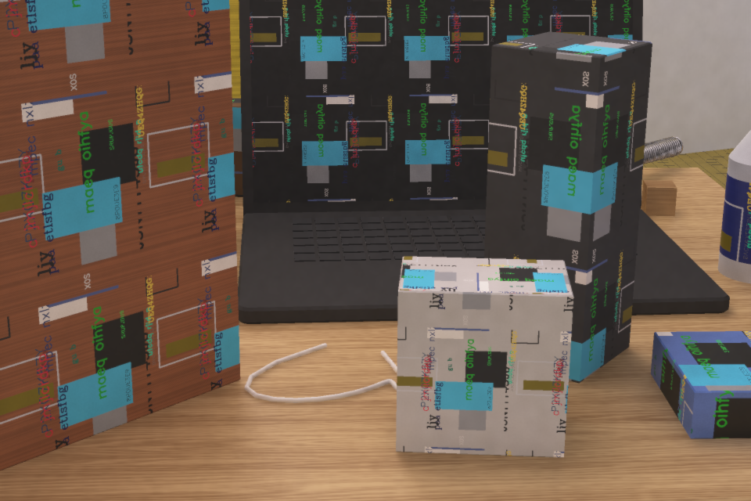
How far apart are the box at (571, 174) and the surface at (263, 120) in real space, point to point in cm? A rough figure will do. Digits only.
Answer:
39
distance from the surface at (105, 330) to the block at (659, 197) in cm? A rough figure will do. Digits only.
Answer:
58
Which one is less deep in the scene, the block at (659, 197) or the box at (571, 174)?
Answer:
box
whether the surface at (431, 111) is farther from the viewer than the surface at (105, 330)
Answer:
Yes.
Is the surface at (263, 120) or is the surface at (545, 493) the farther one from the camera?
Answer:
surface at (263, 120)
